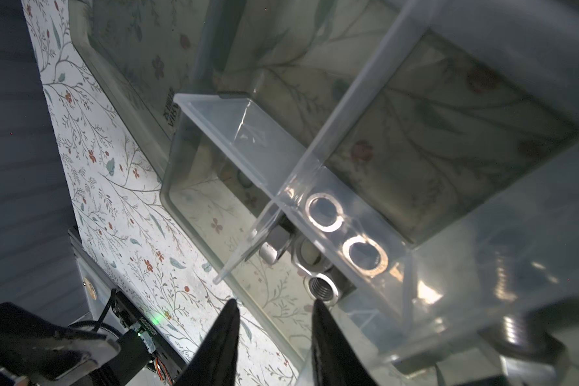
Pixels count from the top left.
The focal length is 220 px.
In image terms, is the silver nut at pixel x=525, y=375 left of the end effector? nope
